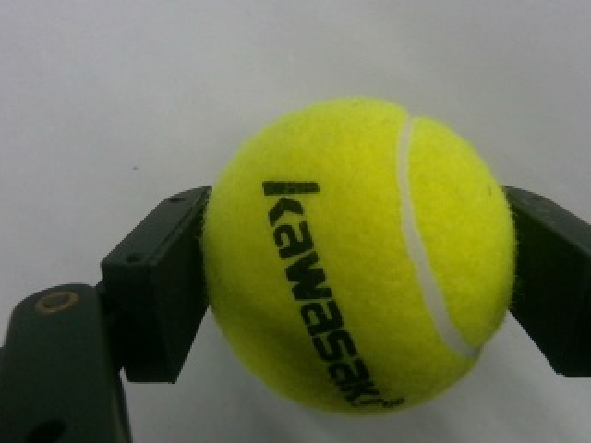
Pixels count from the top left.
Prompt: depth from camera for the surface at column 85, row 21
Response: 12.6 cm

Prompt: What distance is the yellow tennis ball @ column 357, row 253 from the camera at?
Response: 6.7 cm

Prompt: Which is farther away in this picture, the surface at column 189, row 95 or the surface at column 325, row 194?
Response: The surface at column 189, row 95

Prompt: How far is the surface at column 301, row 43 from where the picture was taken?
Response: 12.4 cm

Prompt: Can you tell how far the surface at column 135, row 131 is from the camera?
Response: 12.5 cm

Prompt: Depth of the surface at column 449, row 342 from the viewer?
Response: 7.0 cm

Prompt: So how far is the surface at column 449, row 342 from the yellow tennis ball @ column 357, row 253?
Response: 2.4 cm

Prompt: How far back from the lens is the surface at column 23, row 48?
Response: 12.7 cm

